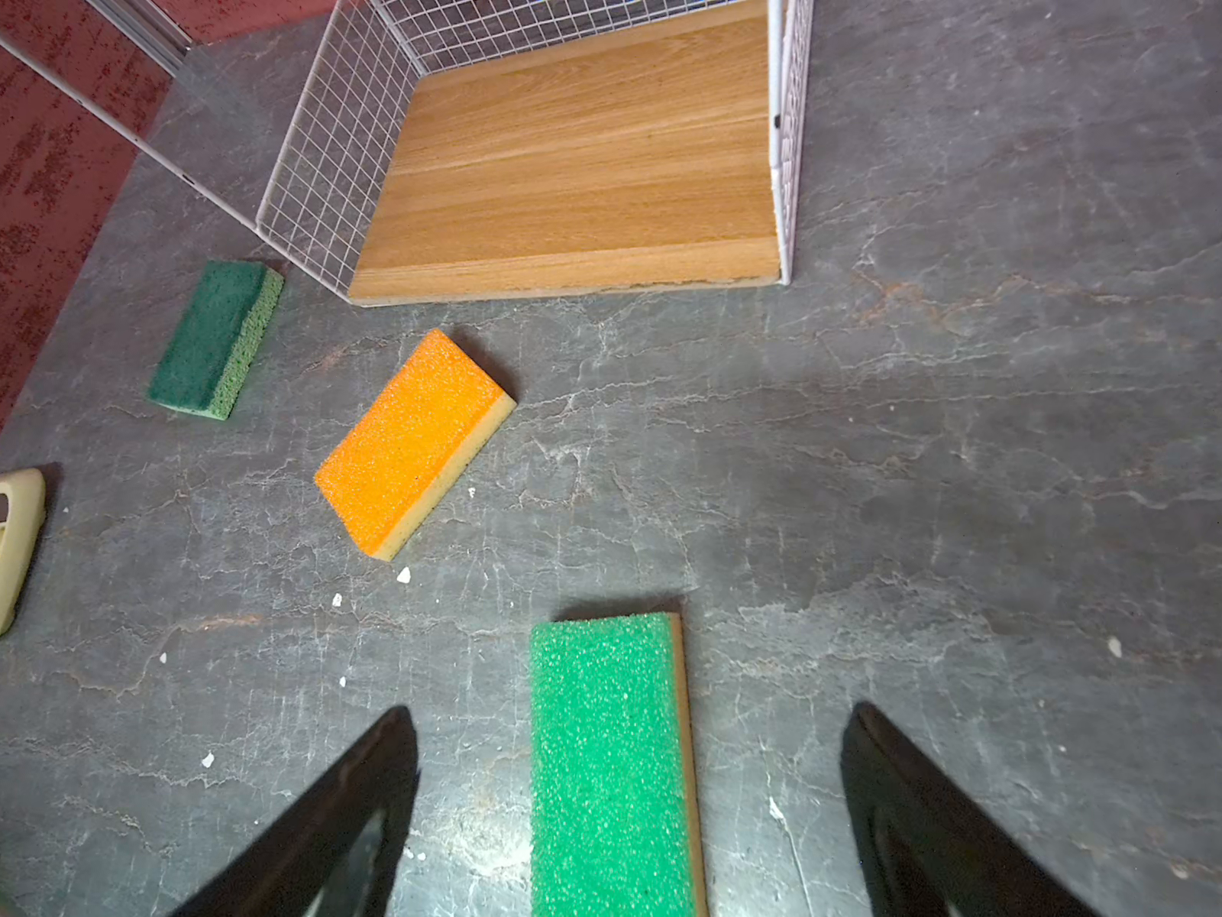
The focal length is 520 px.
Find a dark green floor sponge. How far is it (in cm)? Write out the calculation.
Location: (214, 337)
Opposite edges: (185, 413), (248, 261)
Size in the image = √((248 - 185)² + (413 - 261)²) = 165 px
Physical size ≈ 11.9 cm
Distance from the camera = focal length × physical size / size in the image = 520 × 11.9 / 165 = 37.5 cm
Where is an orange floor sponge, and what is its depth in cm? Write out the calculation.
Location: (413, 444)
Opposite edges: (345, 527), (476, 364)
Size in the image = √((476 - 345)² + (527 - 364)²) = 209 px
Physical size ≈ 11.5 cm
Distance from the camera = focal length × physical size / size in the image = 520 × 11.5 / 209 = 28.6 cm
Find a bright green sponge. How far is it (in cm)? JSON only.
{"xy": [612, 763], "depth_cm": 21.5}
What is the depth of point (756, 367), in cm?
26.5
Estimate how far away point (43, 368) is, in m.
0.495
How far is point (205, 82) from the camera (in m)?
0.562
